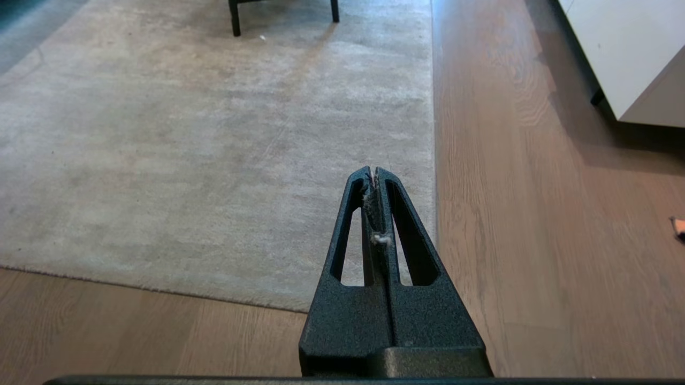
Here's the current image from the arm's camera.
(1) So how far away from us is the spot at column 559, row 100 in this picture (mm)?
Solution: I'd estimate 1149 millimeters.
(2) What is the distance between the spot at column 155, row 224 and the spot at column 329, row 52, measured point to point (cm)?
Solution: It's about 84.2 centimeters.
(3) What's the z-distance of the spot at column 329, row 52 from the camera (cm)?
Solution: It's 127.4 centimeters away.
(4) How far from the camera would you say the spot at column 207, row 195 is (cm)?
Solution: 89.2 centimeters.
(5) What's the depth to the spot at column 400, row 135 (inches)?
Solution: It's about 40.7 inches away.
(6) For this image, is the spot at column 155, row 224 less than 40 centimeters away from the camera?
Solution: No.
